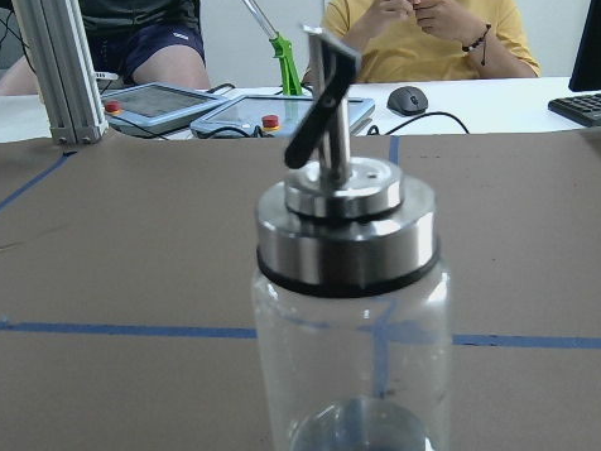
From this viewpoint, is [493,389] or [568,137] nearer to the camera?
[493,389]

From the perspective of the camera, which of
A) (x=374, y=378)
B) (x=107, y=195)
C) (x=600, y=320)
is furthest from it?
(x=107, y=195)

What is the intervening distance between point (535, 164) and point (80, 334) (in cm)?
46.8

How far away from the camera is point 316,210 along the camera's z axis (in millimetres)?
149

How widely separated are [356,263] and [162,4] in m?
1.734

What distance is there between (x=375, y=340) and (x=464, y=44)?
130.5cm

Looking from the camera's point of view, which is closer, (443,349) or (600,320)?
(443,349)

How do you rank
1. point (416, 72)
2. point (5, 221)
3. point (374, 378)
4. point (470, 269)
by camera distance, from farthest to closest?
point (416, 72), point (5, 221), point (470, 269), point (374, 378)

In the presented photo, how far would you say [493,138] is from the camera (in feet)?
2.251

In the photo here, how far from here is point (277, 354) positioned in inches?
6.35

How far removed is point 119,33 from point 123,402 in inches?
60.96

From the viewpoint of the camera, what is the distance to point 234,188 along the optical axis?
60.6 cm

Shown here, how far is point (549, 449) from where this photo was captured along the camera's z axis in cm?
28.1

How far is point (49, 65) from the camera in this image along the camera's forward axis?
711 mm

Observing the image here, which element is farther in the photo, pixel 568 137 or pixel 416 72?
pixel 416 72

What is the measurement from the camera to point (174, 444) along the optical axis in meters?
0.302

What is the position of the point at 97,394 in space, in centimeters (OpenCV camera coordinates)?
(-11.8, 9.9, 34.0)

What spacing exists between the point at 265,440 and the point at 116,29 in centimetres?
160.9

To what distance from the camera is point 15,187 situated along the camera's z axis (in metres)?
0.647

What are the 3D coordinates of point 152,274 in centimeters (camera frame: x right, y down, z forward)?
(-11.6, 3.9, 45.9)

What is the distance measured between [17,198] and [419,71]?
1.093 meters

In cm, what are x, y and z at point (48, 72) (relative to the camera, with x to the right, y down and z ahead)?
(-30.3, -18.4, 71.5)

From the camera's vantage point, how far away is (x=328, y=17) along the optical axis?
153.0 centimetres
